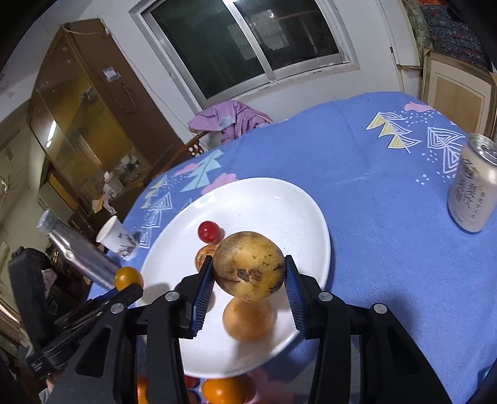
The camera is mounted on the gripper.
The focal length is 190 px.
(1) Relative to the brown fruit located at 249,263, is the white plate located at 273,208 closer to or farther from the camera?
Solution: Farther.
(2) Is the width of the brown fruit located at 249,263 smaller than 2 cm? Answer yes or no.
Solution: No.
